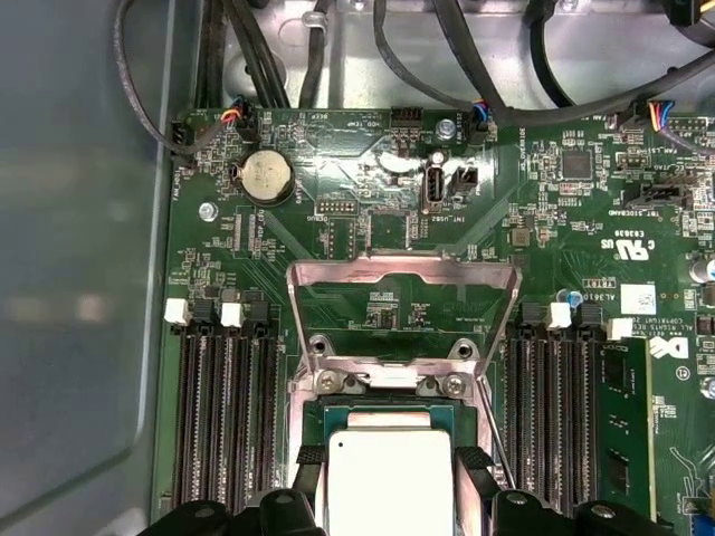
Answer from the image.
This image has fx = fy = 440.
Prompt: Report the depth value at the cpu at (390, 484).
A. 248 mm
B. 143 mm
Response: B

Prompt: Of the spot at (171, 65) and the spot at (126, 105), is the latter farther from the camera?
A. No
B. Yes
Response: A

Prompt: For this image, determine the depth of the spot at (580, 353).
A. 109 mm
B. 162 mm
C. 74 mm
Response: B

